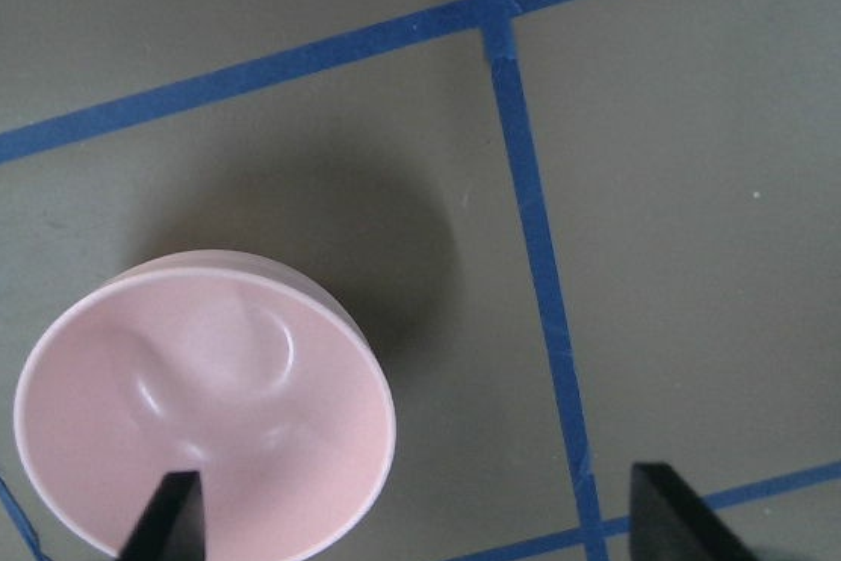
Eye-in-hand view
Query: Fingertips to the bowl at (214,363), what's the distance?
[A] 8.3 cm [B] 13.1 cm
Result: B
